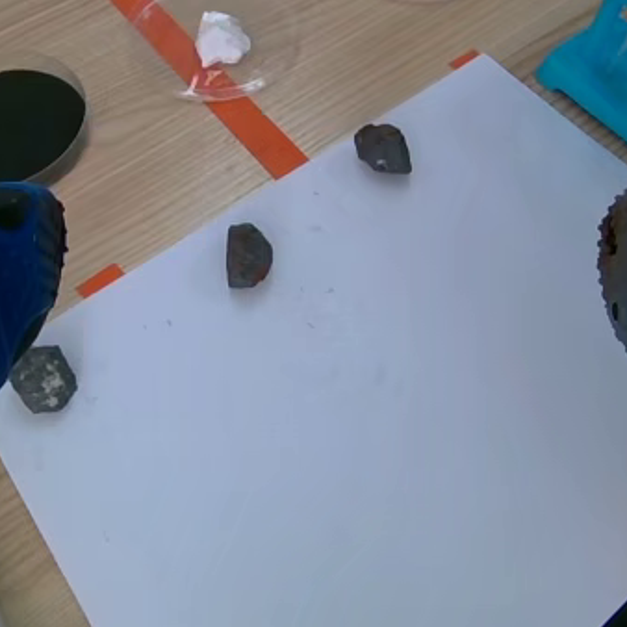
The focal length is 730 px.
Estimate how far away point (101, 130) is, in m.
0.355
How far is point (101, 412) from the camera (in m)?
0.278
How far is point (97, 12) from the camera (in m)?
0.401
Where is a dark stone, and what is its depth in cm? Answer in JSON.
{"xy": [251, 255], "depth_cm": 29.7}
